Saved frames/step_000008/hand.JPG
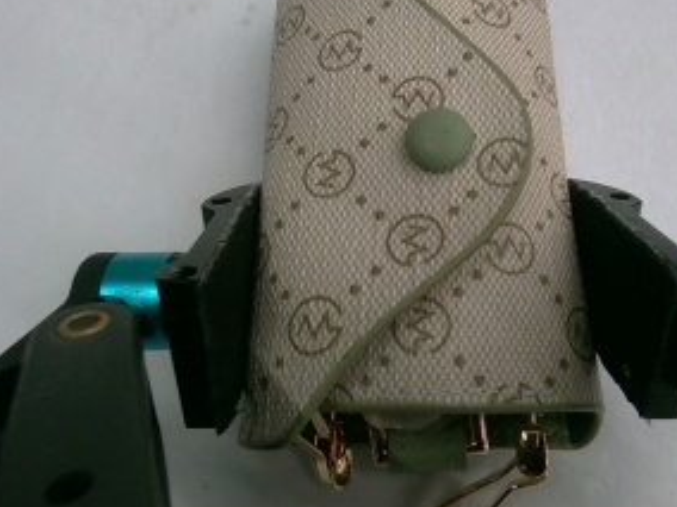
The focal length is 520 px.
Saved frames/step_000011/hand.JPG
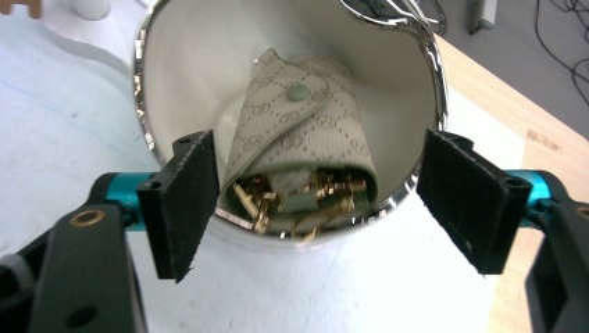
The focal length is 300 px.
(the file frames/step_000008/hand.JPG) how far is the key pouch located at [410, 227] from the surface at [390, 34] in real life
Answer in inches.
1.4
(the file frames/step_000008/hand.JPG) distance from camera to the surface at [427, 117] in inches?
3.2
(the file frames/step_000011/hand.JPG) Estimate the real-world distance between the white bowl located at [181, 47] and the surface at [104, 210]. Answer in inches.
3.6
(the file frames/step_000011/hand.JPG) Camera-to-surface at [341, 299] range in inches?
7.6
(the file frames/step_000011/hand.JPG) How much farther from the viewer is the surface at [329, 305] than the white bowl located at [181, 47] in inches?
2.1
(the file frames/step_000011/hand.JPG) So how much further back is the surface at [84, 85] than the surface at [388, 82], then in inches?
1.3
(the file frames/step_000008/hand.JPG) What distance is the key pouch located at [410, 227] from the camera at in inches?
3.1
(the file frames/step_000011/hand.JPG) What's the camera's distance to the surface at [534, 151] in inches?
12.5
